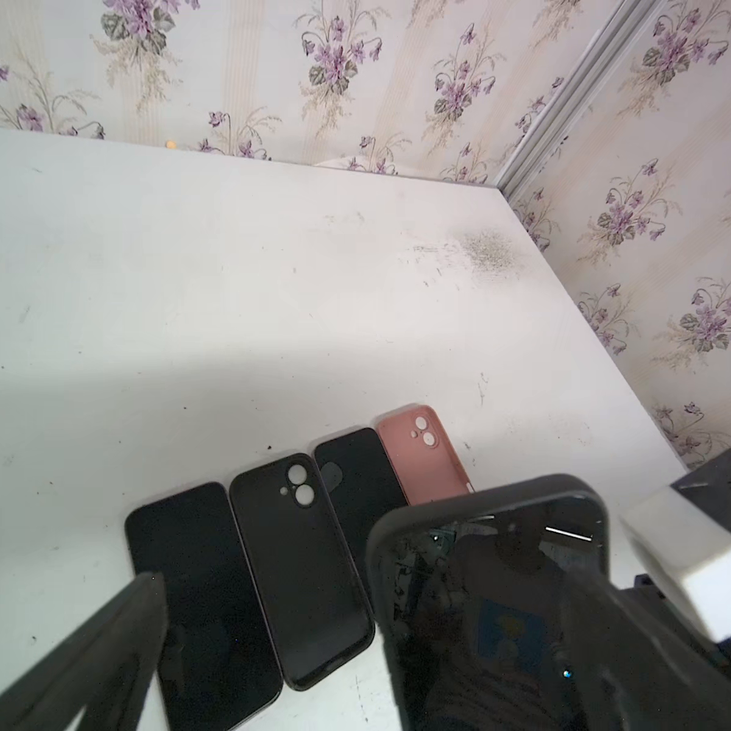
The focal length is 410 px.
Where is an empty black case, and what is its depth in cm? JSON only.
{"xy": [297, 570], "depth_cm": 32.2}
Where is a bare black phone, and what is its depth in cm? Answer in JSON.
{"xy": [203, 602], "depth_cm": 28.8}
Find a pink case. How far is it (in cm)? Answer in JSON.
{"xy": [423, 455], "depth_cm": 42.4}
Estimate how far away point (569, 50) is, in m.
0.678
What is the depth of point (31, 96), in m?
0.443
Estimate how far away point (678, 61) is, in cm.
61.6
